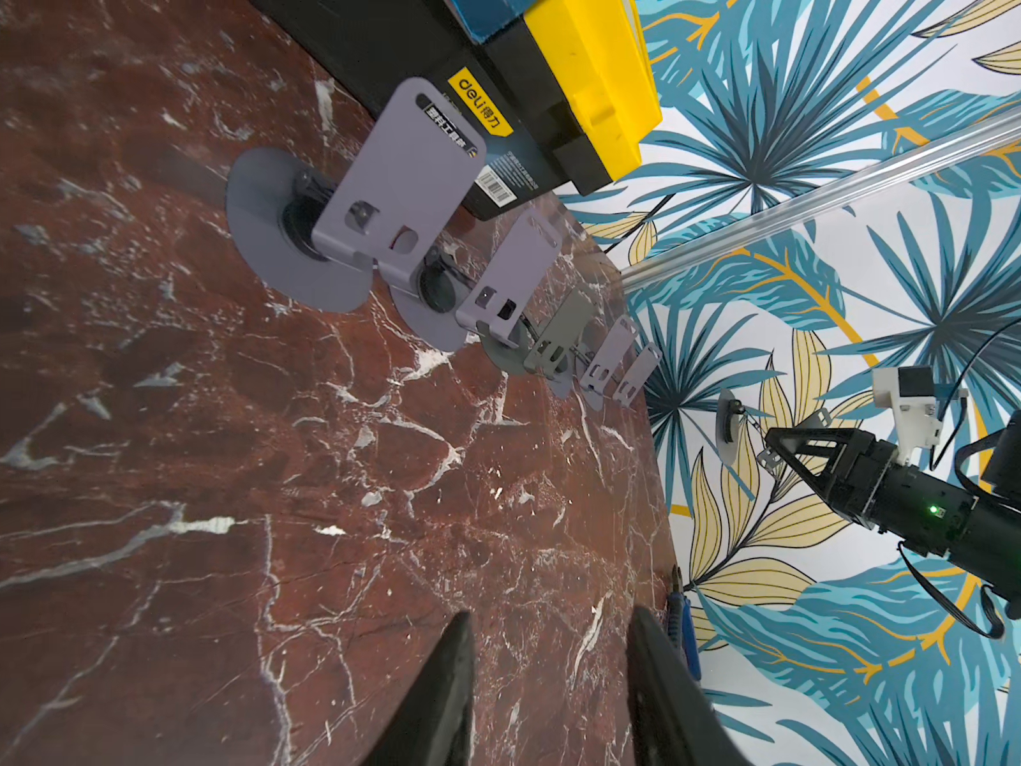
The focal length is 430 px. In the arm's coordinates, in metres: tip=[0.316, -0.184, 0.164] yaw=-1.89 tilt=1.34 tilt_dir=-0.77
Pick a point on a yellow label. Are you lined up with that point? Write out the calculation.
Yellow label: pixel (464, 83)
Where the gripper would land if it went straight down: (188, 650)
Offset right in the picture ≈ -0.004 m
Offset up in the picture ≈ 0.303 m
Picture right, in the arm's axes = (cos(yaw), sin(yaw)) = (cos(-1.89), sin(-1.89)) = (-0.314, -0.949)
Picture up, in the arm's axes = (-sin(yaw), cos(yaw)) = (0.949, -0.314)
Move = offset right × picture right + offset up × picture up = -0.004 × (-0.314, -0.949) + 0.303 × (0.949, -0.314) = (0.289, -0.091) m
Target = tip + move = (0.316, -0.184) + (0.289, -0.091) = (0.605, -0.275) m
Length of the move = √(0.289² + (-0.091)²) = 0.303 m
Lined up (within 0.02 m)? 0.303 ≥ 0.02, so no
